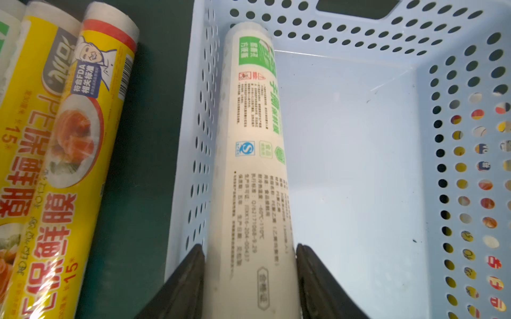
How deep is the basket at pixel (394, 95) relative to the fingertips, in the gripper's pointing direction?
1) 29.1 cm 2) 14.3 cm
2
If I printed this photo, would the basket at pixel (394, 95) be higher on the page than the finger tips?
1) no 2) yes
2
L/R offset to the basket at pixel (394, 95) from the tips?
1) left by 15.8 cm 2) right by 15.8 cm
2
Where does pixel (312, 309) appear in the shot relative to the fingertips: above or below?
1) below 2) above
1
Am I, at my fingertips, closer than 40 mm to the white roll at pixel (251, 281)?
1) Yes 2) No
1
